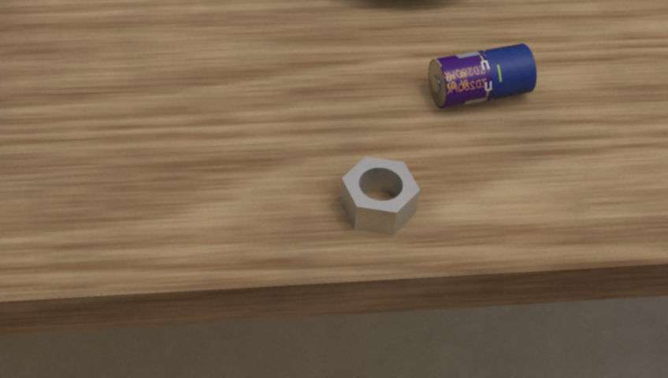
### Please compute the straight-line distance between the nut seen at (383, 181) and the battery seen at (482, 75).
3.2in

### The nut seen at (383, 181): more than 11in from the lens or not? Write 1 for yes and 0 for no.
1

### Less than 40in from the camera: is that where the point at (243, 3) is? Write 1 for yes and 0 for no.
1

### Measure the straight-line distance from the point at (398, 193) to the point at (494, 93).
3.3in

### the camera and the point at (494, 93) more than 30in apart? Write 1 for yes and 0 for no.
0

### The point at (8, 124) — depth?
24.0in

